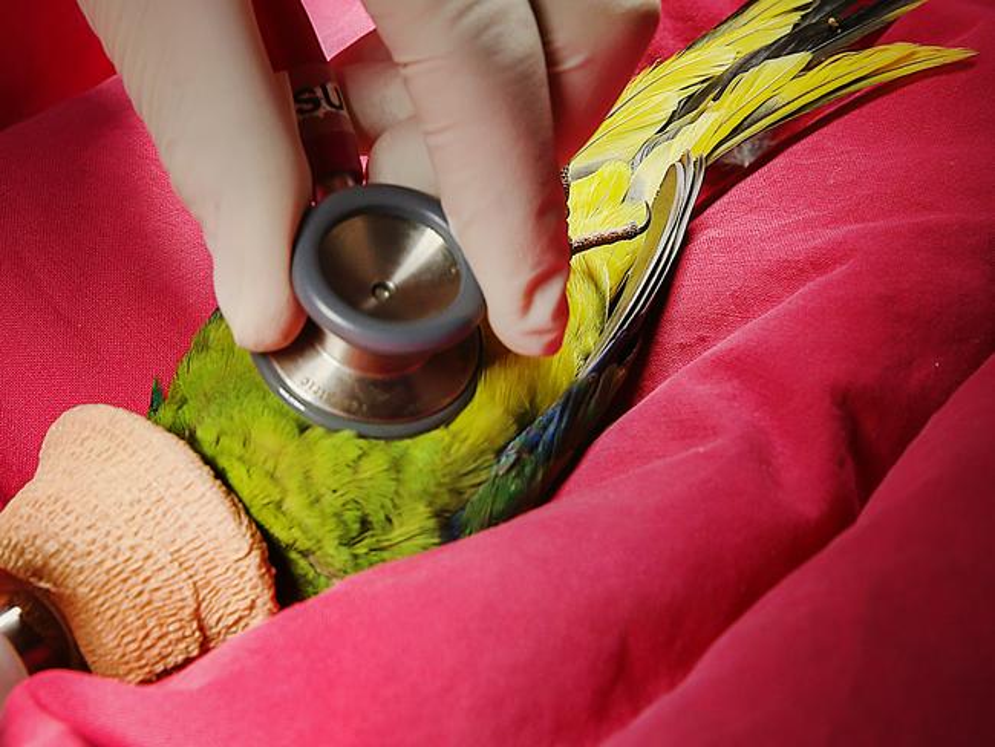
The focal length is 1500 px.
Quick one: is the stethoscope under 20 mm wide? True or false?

False

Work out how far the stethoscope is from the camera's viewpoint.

Roughly 232 mm.

